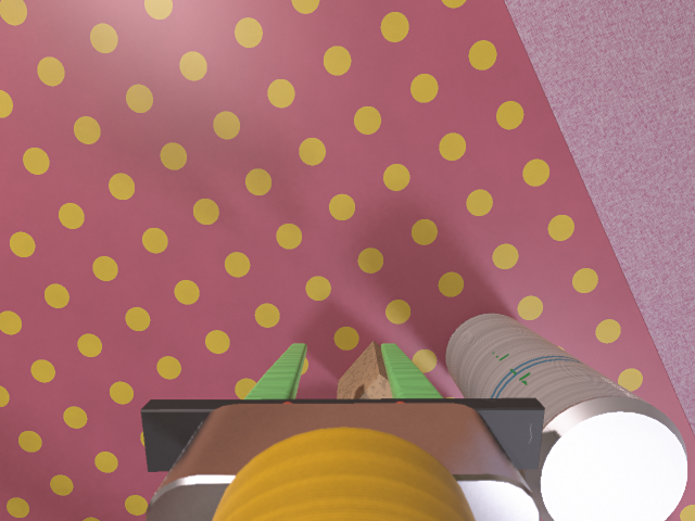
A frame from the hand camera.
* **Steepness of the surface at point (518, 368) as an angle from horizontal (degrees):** 90
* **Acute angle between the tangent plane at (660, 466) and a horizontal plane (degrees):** 0
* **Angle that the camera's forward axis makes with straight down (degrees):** 8
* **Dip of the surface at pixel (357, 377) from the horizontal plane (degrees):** 90
